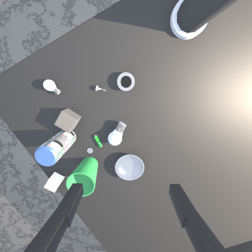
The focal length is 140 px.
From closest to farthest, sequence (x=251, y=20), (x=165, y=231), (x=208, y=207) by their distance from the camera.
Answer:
(x=251, y=20) → (x=208, y=207) → (x=165, y=231)

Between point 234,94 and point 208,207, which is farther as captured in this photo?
point 208,207

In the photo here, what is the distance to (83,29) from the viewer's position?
13.83 inches

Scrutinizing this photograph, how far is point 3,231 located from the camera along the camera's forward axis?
1.403 m

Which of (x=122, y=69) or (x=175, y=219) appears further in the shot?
(x=175, y=219)

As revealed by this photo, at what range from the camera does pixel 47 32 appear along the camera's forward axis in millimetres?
882

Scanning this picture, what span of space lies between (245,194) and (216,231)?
0.200 m

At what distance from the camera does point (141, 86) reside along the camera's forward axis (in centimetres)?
39.3

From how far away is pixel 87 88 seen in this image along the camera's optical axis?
1.297ft

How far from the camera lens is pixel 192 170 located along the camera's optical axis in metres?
0.476

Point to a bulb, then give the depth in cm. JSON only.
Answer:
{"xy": [117, 134], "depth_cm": 39.7}

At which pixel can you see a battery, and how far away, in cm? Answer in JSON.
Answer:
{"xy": [98, 141], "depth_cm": 43.3}

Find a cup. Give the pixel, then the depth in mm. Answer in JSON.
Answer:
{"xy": [87, 170], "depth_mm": 381}

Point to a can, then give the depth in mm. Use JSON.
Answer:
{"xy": [54, 148], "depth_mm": 316}

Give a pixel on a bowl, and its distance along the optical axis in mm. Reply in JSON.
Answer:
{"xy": [129, 167], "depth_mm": 468}

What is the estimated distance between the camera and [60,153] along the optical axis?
32.9 centimetres

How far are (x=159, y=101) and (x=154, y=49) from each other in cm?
13.9

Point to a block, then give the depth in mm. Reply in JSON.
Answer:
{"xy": [67, 120], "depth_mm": 375}

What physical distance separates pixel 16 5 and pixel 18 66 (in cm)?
83.4

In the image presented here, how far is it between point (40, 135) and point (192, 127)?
19.35 inches

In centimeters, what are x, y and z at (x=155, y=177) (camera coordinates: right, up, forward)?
(10.8, -18.4, 48.5)

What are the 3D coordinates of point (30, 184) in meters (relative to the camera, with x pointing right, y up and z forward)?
(-0.869, -0.533, 1.233)

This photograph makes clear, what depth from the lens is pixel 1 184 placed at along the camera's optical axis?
4.046ft
